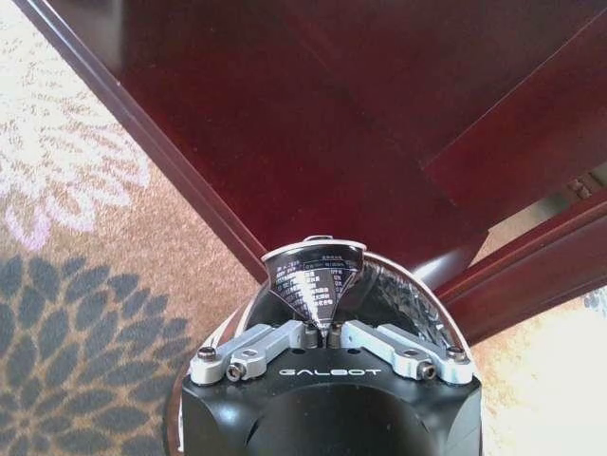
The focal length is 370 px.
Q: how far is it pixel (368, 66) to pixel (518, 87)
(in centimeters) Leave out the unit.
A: 27.4
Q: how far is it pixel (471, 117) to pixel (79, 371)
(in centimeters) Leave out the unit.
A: 72.3
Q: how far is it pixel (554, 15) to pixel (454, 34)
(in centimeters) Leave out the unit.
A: 14.0
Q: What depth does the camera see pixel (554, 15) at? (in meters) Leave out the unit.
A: 0.533
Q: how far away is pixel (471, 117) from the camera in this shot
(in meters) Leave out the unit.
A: 0.667
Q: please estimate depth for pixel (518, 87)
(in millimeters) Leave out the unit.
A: 602
